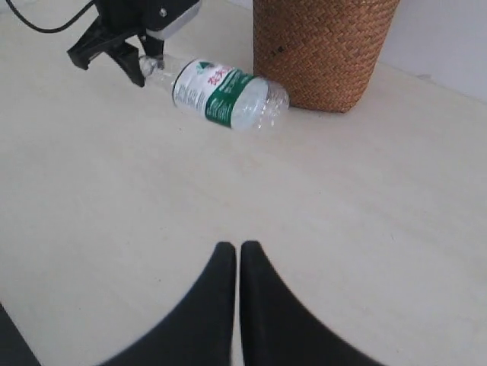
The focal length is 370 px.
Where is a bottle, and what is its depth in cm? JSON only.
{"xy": [239, 101], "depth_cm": 38.0}
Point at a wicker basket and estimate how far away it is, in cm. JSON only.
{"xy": [318, 47], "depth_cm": 49.2}
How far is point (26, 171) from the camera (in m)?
0.48
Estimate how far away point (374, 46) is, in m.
0.51
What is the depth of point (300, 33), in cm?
48.1
